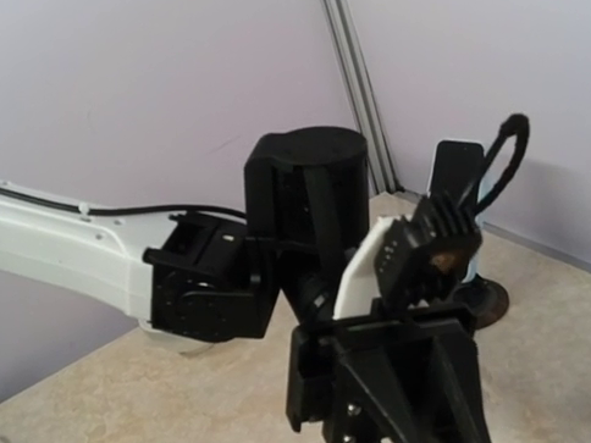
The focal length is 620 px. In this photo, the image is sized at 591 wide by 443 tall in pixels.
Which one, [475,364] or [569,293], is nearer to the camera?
[475,364]

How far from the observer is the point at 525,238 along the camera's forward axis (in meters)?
0.815

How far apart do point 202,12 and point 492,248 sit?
20.47 inches

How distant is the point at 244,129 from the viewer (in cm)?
95.0

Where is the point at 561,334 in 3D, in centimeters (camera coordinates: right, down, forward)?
(27.9, 11.8, 61.6)

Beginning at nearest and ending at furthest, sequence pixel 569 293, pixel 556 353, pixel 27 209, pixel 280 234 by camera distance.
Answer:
pixel 280 234, pixel 27 209, pixel 556 353, pixel 569 293

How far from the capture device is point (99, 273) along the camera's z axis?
39.3cm

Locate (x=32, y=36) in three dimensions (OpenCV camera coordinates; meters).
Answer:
(-0.344, -0.244, 0.767)

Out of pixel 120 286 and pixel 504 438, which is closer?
pixel 120 286

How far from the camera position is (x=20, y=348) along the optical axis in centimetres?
86.9

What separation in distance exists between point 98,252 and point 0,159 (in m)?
0.497

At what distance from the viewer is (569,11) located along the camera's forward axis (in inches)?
23.23

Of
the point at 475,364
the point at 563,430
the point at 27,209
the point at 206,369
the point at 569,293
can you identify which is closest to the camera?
the point at 475,364

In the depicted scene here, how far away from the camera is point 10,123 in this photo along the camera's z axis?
78.4 cm

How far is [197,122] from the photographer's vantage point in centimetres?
91.0

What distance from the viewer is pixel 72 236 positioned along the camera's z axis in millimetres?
388

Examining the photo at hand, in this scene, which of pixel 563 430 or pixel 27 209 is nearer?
pixel 27 209

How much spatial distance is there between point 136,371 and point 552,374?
516mm

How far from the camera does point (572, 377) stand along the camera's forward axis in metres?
0.559

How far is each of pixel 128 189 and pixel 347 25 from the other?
1.380 feet

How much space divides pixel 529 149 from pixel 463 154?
14.6cm

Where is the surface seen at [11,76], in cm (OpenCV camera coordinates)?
(-37.2, -19.2, 76.8)

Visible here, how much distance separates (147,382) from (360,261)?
0.555 meters
